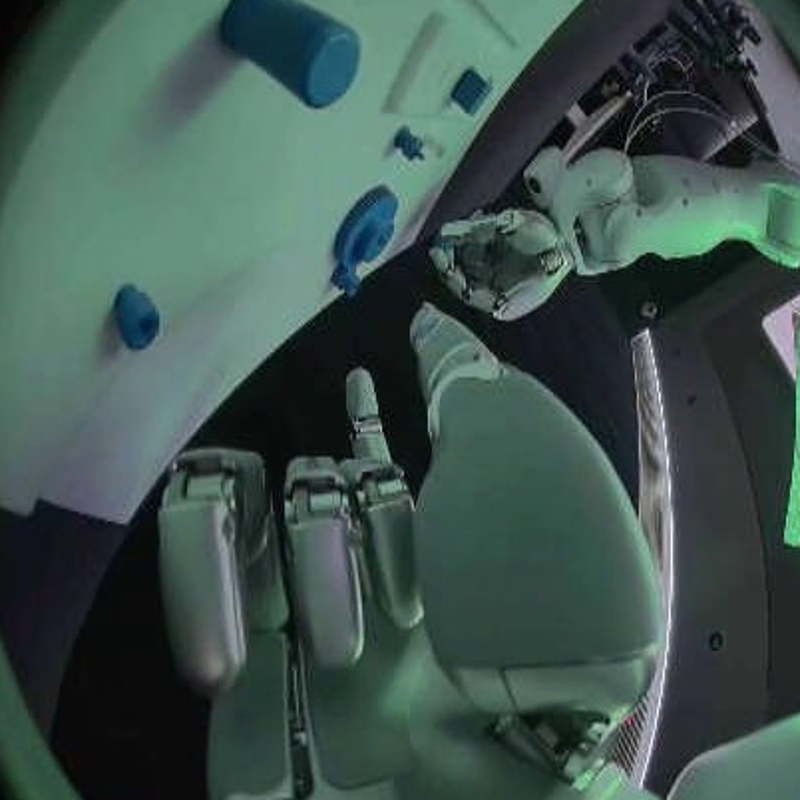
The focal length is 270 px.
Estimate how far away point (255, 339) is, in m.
0.168
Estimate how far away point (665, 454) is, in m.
1.366
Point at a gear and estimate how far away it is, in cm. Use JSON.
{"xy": [361, 235], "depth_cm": 18.0}
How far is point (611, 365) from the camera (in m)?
1.661
